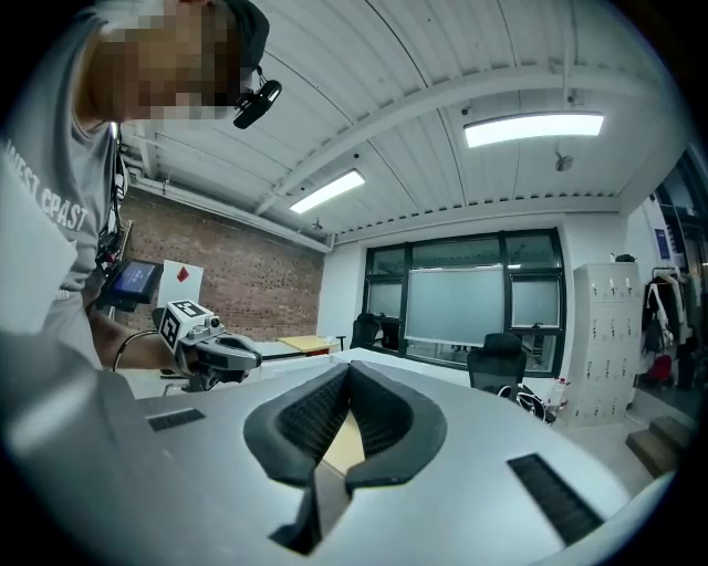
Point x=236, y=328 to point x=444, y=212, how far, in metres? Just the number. 4.13
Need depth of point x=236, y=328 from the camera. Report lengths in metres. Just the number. 2.61
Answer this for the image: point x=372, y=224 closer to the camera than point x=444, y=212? no
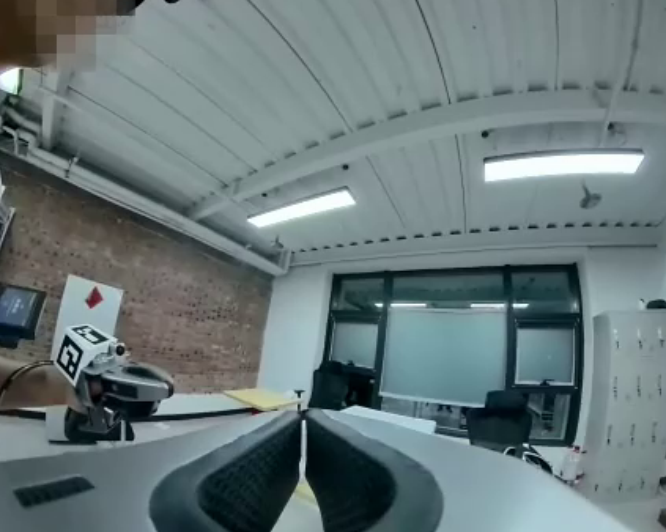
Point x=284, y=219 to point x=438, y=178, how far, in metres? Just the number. 1.55
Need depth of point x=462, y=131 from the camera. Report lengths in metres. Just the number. 1.39
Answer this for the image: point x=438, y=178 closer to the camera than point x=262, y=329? yes
